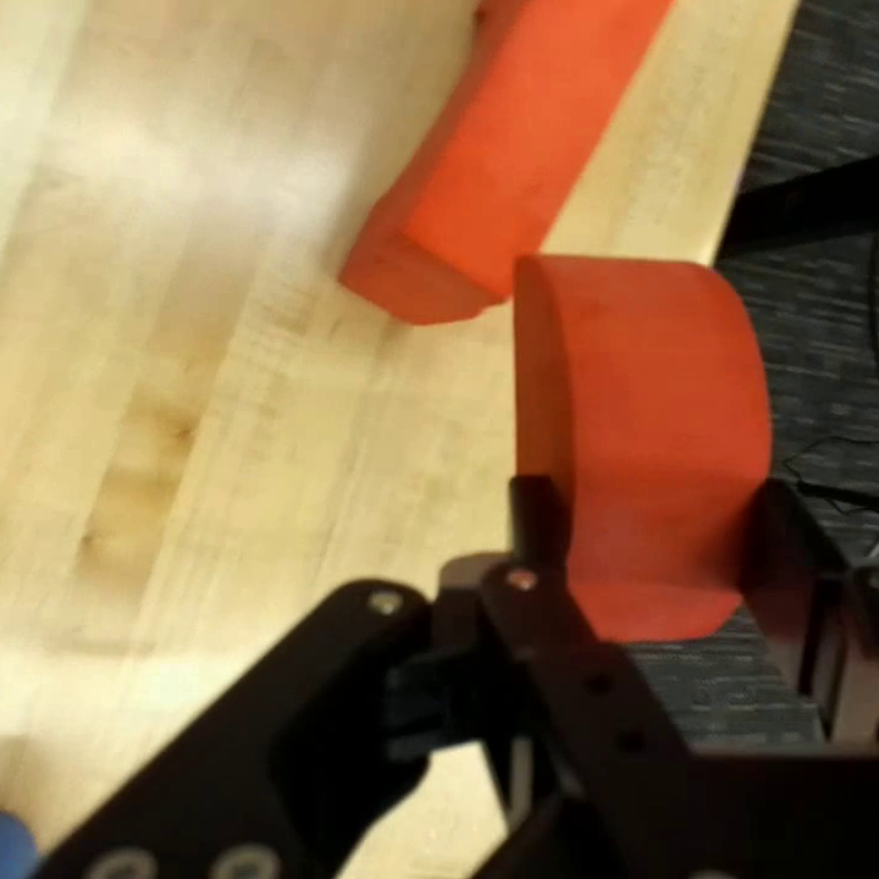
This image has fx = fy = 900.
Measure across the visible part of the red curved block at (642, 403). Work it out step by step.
Physical size ≈ 7.3 cm
Endpoints: (640, 262), (647, 640)
Size in the image = √((647 − 640)² + (640 − 262)²) = 378 px
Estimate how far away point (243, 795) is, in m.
0.084
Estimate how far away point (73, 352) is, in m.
0.317
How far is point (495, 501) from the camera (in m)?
0.372
